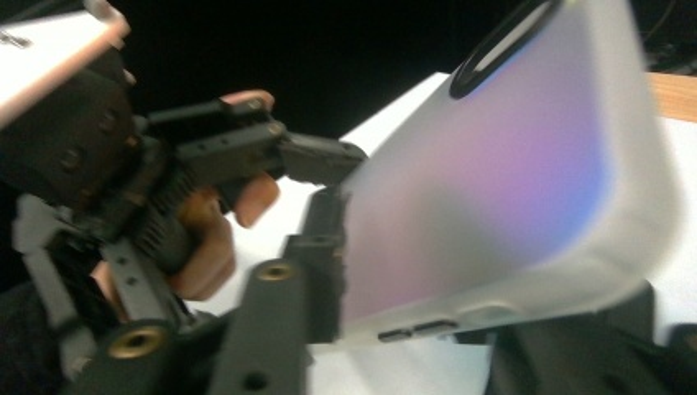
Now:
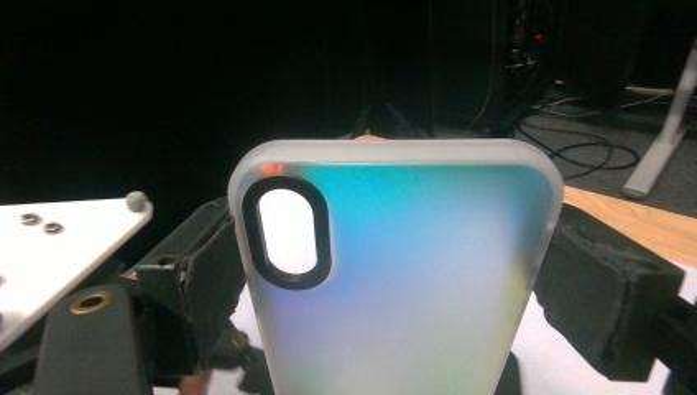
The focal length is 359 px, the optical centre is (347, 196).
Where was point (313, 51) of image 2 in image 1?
out of view
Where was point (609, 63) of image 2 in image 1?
out of view
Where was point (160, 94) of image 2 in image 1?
[286, 41]
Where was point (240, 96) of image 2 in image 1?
[360, 36]
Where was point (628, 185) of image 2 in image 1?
out of view
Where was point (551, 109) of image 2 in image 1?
out of view
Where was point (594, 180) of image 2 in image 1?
out of view
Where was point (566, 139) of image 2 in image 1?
out of view
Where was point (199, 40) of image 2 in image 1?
out of view
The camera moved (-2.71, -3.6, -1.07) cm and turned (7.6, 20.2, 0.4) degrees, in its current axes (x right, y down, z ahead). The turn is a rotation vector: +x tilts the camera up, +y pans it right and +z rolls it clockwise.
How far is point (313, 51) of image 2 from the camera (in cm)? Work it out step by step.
Same point in image 1: out of view, so can't triangulate
Depth by eye ≈ 137.8 cm
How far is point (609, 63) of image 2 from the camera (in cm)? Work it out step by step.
Same point in image 1: out of view, so can't triangulate
Depth by eye ≈ 140.5 cm
